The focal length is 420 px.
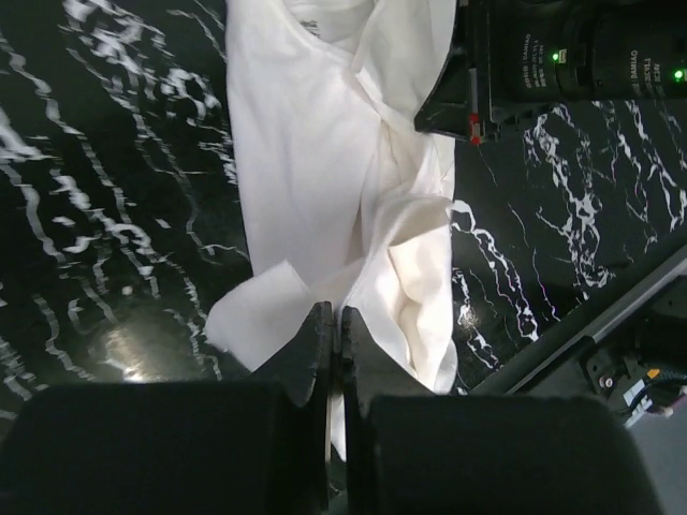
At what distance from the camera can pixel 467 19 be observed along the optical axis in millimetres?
264

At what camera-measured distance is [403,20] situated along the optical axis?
1.070 ft

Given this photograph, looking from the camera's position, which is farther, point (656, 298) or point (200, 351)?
point (656, 298)

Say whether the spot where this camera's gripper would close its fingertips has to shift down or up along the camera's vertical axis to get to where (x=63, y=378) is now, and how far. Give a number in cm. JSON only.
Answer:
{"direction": "down", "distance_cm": 6.9}

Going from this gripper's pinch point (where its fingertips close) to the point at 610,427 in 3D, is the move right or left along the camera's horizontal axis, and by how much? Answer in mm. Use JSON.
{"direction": "right", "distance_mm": 23}

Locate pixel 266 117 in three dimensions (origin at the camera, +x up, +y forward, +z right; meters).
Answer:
(0.120, 0.348, -0.065)

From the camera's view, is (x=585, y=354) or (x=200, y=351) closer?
(x=200, y=351)

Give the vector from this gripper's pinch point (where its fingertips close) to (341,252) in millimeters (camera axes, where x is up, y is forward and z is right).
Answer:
(27, 217, -1)

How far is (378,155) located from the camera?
0.368 m

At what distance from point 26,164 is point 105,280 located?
100 millimetres

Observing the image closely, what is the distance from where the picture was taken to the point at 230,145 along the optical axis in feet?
1.146

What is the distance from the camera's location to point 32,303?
0.306 meters

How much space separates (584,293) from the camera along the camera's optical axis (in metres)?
0.480

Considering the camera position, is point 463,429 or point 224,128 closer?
point 463,429

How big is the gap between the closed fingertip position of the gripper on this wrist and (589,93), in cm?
19.1

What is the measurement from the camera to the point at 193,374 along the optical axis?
34.4 centimetres

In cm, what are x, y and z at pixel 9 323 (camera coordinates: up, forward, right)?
(-4.5, 30.1, -24.5)

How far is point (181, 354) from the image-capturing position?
341 millimetres

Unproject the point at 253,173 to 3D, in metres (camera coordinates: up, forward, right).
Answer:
(0.074, 0.351, -0.077)

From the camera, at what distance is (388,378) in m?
0.084

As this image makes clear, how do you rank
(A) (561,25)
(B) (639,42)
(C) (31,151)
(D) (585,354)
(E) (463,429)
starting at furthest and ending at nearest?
1. (D) (585,354)
2. (C) (31,151)
3. (A) (561,25)
4. (B) (639,42)
5. (E) (463,429)

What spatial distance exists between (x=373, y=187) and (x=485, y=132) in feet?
0.385

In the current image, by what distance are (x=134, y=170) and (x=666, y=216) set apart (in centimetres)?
60.1

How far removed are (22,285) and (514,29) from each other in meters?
0.374

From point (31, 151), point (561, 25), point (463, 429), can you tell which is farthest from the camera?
point (31, 151)

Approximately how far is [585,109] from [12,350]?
0.595 metres

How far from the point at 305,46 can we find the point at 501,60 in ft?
0.560
